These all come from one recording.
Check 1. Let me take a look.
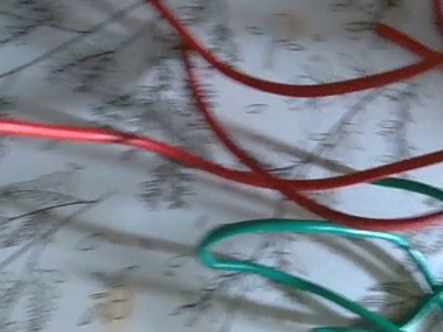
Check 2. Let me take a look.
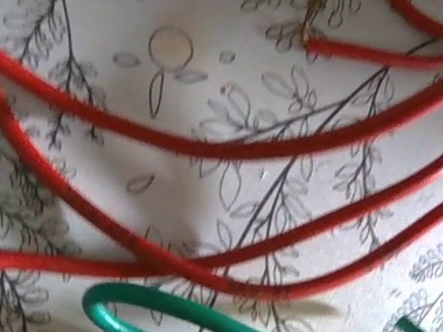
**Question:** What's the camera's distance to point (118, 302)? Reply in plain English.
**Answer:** The range from the camera to point (118, 302) is 9.3 cm.

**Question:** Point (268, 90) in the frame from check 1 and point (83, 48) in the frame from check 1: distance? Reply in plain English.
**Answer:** The distance of point (268, 90) in the frame from check 1 from point (83, 48) in the frame from check 1 is about 5.4 cm.

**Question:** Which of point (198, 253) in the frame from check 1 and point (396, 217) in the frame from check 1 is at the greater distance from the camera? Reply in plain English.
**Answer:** Of the pair point (198, 253) in the frame from check 1 and point (396, 217) in the frame from check 1, the one farther out is point (396, 217) in the frame from check 1.

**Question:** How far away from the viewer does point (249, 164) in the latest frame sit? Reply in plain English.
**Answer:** Measured from the camera, point (249, 164) in the latest frame is 10.8 cm away.

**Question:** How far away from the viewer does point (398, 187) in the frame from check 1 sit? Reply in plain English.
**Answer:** The range from the camera to point (398, 187) in the frame from check 1 is 16.8 cm.

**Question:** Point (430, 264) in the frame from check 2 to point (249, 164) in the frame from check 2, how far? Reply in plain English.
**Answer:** The vector from point (430, 264) in the frame from check 2 to point (249, 164) in the frame from check 2 has a length of 4.8 cm.

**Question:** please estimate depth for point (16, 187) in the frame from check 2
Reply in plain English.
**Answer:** The camera sees point (16, 187) in the frame from check 2 at a depth of 9.1 cm.

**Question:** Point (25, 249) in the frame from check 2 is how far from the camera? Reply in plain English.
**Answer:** The estimated depth of point (25, 249) in the frame from check 2 from the camera is 9.0 cm.

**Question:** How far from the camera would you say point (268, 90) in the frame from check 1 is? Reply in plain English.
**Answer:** The estimated depth of point (268, 90) in the frame from check 1 from the camera is 16.1 cm.

